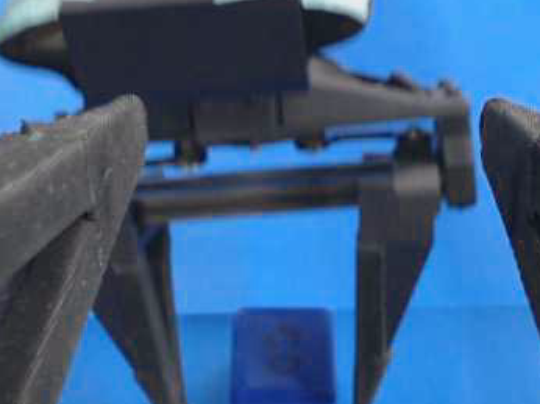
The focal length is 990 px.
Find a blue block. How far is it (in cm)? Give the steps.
Location: (283, 347)
Opposite edges: (233, 364), (333, 364)
Size in pixels = 333 - 233 = 100 px
Physical size ~ 3.6 cm
Depth = focal length * physical size / size in pixels = 990 * 3.6 / 100 = 35.6 cm
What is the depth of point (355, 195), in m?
0.30
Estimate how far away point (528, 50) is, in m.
0.54
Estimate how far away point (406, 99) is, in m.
0.28
